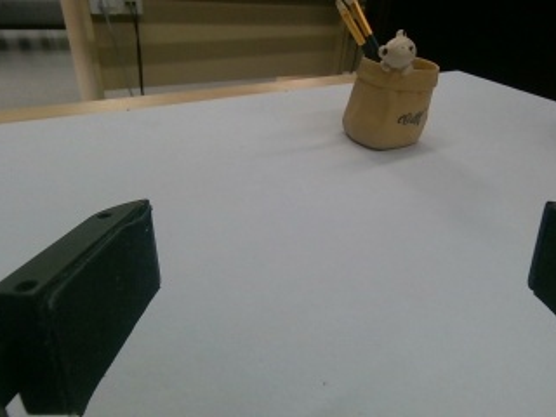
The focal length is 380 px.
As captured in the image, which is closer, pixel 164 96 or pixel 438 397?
pixel 438 397

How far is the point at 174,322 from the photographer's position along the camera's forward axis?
0.184m

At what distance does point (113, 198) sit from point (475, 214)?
0.264m

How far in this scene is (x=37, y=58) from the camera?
9.759 feet

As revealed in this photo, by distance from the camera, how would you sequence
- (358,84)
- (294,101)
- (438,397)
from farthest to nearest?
(294,101), (358,84), (438,397)

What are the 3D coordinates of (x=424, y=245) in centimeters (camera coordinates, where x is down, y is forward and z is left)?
(2.5, 24.4, -9.8)

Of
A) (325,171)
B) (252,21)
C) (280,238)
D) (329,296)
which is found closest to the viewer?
(329,296)

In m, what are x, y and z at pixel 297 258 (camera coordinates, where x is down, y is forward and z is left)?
(0.030, 0.227, -0.012)

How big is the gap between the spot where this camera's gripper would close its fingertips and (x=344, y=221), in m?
0.152

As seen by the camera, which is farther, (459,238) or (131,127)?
(131,127)

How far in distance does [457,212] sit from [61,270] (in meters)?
0.278

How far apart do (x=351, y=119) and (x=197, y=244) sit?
212 millimetres

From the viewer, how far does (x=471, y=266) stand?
0.229 meters

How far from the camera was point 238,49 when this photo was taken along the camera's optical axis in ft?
5.628

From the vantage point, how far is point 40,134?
337 millimetres

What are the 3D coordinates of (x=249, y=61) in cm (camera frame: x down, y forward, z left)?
(-68.6, 177.3, 13.0)

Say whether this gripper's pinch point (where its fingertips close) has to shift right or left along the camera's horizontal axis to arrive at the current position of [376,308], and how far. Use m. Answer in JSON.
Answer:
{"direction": "right", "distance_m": 0.035}

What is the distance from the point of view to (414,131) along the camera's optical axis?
36.3cm

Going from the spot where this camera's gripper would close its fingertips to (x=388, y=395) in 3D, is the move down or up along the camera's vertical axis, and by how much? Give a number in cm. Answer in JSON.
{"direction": "down", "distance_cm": 7.3}

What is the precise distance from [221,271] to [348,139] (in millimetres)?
224

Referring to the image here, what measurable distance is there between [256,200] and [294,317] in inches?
4.27

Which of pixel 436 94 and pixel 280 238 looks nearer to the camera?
pixel 280 238

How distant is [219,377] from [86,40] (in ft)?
5.252

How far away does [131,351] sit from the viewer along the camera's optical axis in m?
0.170

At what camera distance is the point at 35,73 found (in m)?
2.694

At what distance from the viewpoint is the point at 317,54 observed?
6.383 feet

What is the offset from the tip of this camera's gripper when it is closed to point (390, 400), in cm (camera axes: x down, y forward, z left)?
(7.4, 4.4, -3.0)
